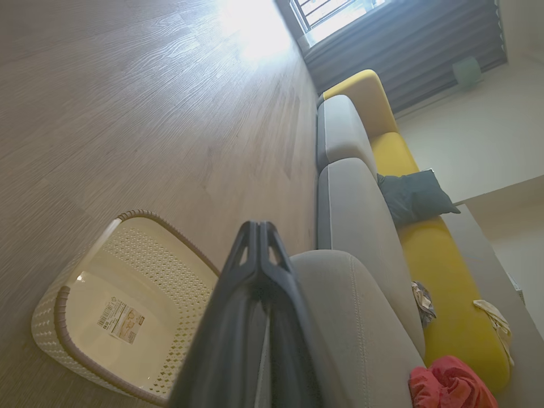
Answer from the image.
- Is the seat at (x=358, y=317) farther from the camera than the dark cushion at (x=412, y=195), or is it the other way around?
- the dark cushion
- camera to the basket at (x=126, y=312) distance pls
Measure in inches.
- 19.6 in
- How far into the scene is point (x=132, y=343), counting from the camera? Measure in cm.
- 48.9 cm
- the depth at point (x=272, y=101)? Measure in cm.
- 165.7 cm
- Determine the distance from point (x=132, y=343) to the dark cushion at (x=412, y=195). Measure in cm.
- 182.1 cm
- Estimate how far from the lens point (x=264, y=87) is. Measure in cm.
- 161.6 cm
